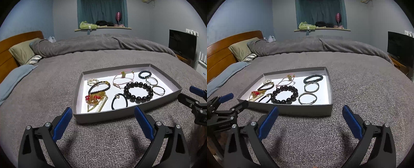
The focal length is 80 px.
Relative to the camera, is the spot at pixel (342, 147) farther off than the shallow grey tray at pixel (305, 109)?
a: Yes b: No
b
Which has the larger depth value, the spot at pixel (285, 96) or the spot at pixel (344, 24)?
a: the spot at pixel (344, 24) b: the spot at pixel (285, 96)
a
Assess if the spot at pixel (244, 113) is at a larger distance from the camera than the spot at pixel (249, 41).
a: Yes b: No
b
Can you tell how far the spot at pixel (243, 95) is from the camera?
a: 22.9 in b: 8.4 in c: 13.8 in d: 37.8 in
b
How far is the spot at pixel (345, 96) from where the picture was taken?
a: 16.6 in b: 36.4 in c: 80.0 in d: 7.5 in
d
What is the distance between the shallow grey tray at pixel (305, 109) and the spot at pixel (344, 24), measured point to point?
a: 98.3 in b: 186.2 in
a
